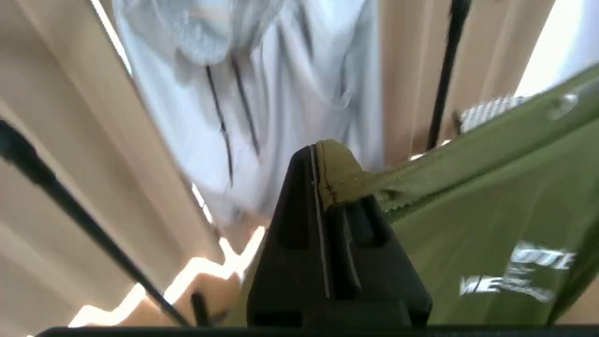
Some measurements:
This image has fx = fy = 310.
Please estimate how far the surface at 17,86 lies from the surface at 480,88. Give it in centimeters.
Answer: around 126.1 cm
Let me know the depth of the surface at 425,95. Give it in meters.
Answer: around 0.951 m
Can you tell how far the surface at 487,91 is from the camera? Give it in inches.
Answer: around 42.8 in
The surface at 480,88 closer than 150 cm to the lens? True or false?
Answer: true
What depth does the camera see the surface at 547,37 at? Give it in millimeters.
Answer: around 1036 mm
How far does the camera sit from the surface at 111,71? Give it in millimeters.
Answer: around 580 mm
